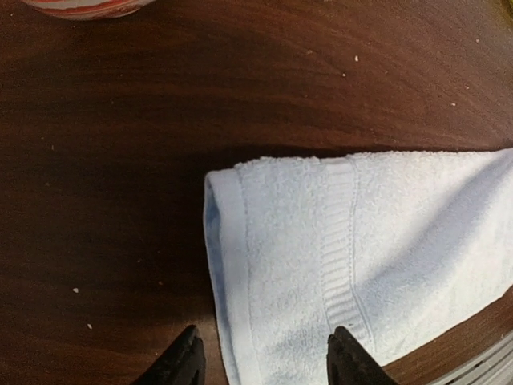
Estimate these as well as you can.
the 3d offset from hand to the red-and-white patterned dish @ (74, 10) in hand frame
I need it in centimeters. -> 8.5 centimetres to the left, 13.1 centimetres up and 4.2 centimetres forward.
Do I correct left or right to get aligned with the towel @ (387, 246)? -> Right, no doubt.
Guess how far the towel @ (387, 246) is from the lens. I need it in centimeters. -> Approximately 16.9 centimetres.
